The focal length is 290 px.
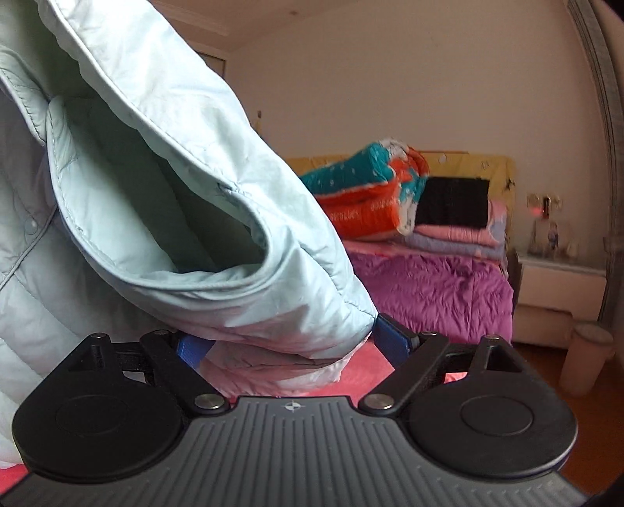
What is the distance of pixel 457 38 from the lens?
52.91 inches

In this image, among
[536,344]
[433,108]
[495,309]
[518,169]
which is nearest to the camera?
[495,309]

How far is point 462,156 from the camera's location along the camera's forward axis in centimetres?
150.3

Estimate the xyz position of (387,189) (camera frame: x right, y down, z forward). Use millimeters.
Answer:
(405, -296, 1306)

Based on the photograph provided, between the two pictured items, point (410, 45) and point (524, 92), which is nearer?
point (524, 92)

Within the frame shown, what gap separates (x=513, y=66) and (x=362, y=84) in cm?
113.7

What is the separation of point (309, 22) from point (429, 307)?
273.0 centimetres

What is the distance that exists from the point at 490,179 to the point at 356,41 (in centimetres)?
147.5

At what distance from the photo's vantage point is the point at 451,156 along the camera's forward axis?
154.6 cm

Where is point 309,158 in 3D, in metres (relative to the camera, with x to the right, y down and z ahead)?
(0.059, -0.754, 2.244)

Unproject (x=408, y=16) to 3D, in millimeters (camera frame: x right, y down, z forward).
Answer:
(793, -1751, 1506)

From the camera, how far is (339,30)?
1.888 metres

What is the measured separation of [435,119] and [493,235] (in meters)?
0.922

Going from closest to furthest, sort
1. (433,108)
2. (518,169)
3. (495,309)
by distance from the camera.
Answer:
(495,309), (518,169), (433,108)

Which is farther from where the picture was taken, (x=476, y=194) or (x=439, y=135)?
(x=439, y=135)

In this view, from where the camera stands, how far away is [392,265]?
56.5 centimetres

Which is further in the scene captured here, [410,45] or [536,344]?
[410,45]

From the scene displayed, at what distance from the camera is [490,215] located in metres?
1.177

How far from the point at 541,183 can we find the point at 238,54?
3.126m

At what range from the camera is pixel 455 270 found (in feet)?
1.736

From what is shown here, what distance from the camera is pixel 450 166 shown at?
1534mm

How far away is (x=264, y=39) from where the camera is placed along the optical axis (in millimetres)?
2391

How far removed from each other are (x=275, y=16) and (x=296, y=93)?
2.835 feet
